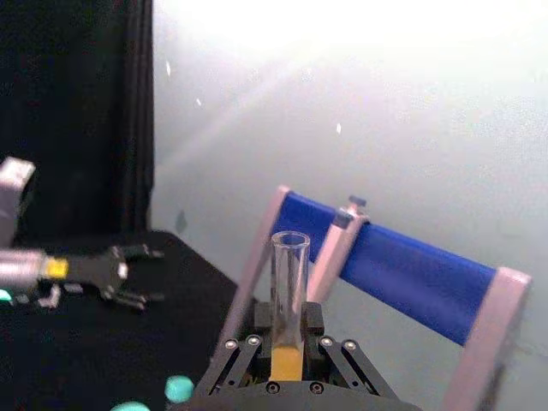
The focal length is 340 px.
The vector from the test tube at (288, 282) to the spot at pixel (236, 58) has a length of 65 centimeters.
Measured from the camera, the test tube at (288, 282) is 14 centimeters away.
Of the spot at pixel (400, 396) and the spot at pixel (182, 253), the one nearer the lens is the spot at pixel (400, 396).
